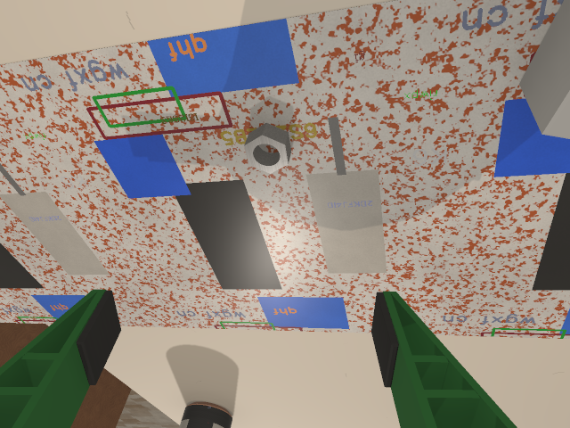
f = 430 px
### Compare the depth of the nut near (265, 157) and point (489, 51); which is closer to the camera? Use a full sentence.
In the depth comparison of the nut near (265, 157) and point (489, 51), the closer one is point (489, 51).

### Depth reading at point (544, 177)? Use a full sentence.
Along the camera's viewing axis, point (544, 177) is 20 cm out.

### So which is further, point (3, 210) or point (435, 139)? Use a full sentence.
Ranking point (3, 210) and point (435, 139) by depth, the farther comes out as point (3, 210).

### How far back from the lens is point (309, 189)? Use a full sentence.
The range from the camera to point (309, 189) is 22 cm.

### How far into the scene is point (370, 69), counting from the camera? Use a full sentence.
Looking through the camera, point (370, 69) is about 17 cm away.

